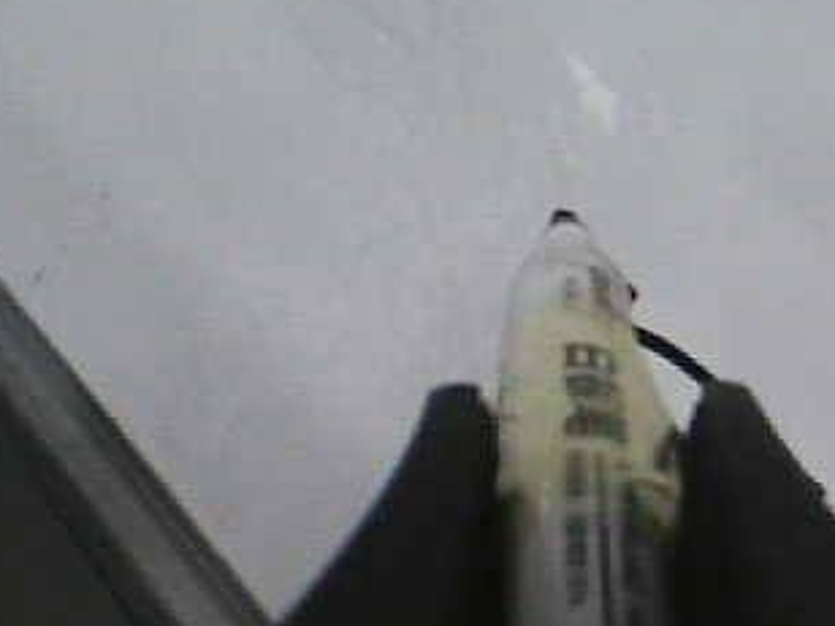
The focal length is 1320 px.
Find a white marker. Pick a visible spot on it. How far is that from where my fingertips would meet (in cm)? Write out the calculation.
Where the fingertips would meet: at (606, 488), depth ≈ 11.7 cm
White marker: at (584, 429), depth ≈ 9.9 cm
Ahead = object depth − fingertip depth = 9.9 − 11.7 = -1.8 cm
Right of the fingertips ≈ -0.2 cm
Down from the fingertips ≈ -0.9 cm
Total distance = √(ahead² + right² + down²) = √((-1.8)² + (-0.2)² + (-0.9)²) = 2.0 cm
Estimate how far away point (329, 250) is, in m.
0.321
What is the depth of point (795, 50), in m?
0.272
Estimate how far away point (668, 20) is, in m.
0.287
